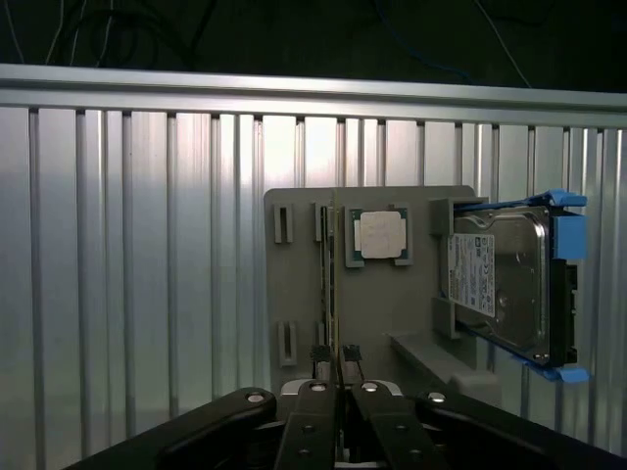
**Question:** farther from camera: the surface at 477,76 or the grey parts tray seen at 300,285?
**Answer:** The surface at 477,76.

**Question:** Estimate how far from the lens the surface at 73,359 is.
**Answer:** About 13.7 inches.

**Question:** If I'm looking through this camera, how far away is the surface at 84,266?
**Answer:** About 13.7 inches.

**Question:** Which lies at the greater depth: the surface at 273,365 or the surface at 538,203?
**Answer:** The surface at 273,365.

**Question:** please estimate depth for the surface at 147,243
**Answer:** About 13.9 inches.

